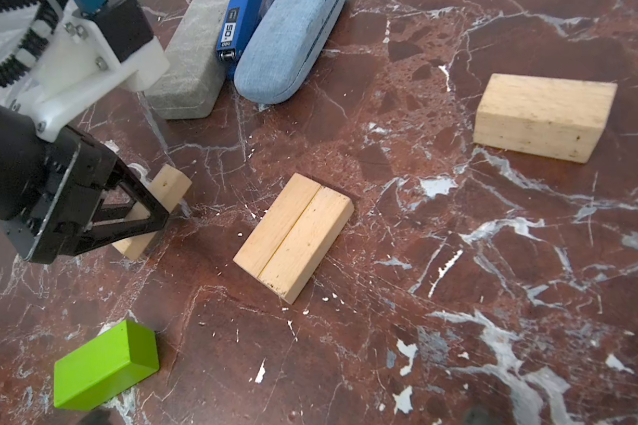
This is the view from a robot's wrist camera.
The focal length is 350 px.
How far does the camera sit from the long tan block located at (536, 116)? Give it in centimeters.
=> 19.4 cm
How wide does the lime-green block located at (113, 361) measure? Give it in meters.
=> 0.039 m
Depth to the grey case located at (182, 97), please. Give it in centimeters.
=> 33.2 cm
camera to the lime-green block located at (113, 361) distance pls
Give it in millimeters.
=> 225 mm
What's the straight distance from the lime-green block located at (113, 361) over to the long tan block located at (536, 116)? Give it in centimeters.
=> 28.6 cm
